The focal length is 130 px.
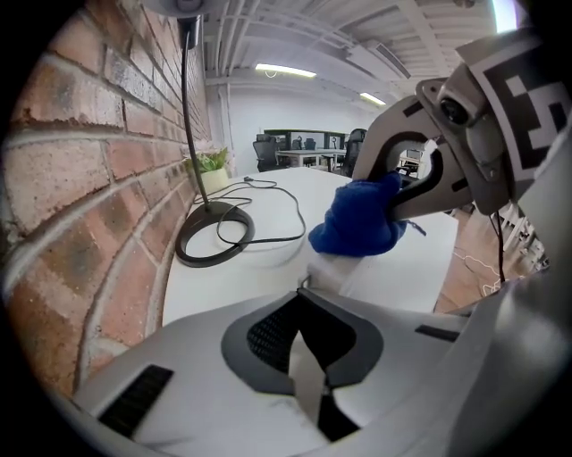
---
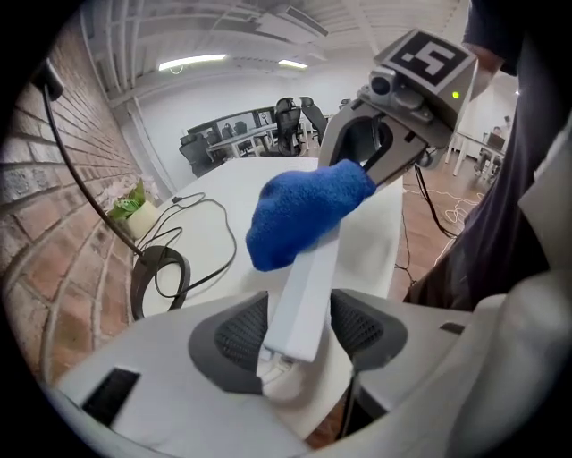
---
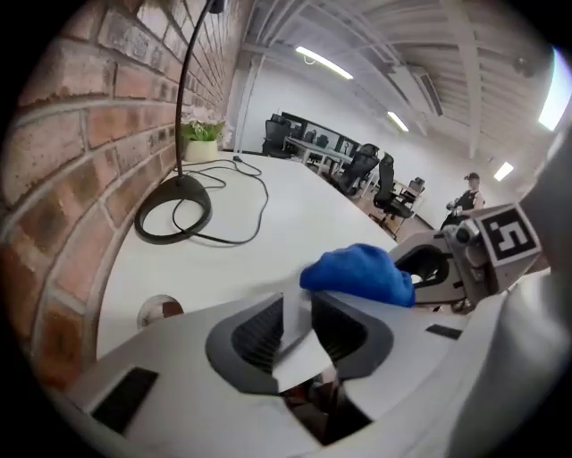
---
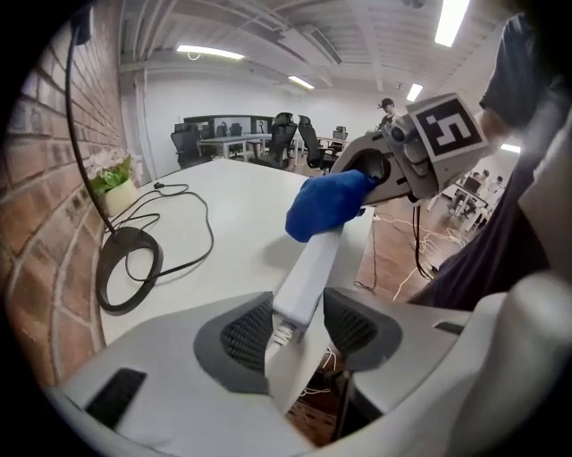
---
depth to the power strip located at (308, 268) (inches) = 4.4
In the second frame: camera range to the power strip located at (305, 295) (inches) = 2.7
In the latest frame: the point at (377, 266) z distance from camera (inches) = 41.7
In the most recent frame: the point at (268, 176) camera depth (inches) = 17.5
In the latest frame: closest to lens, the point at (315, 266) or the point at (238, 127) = point at (315, 266)
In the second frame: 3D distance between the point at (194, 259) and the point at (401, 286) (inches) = 41.8
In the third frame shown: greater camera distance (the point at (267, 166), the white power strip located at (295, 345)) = point at (267, 166)
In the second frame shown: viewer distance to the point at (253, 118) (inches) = 135.4
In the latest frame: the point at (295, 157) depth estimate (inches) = 135.8
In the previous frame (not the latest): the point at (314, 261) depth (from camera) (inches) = 8.5
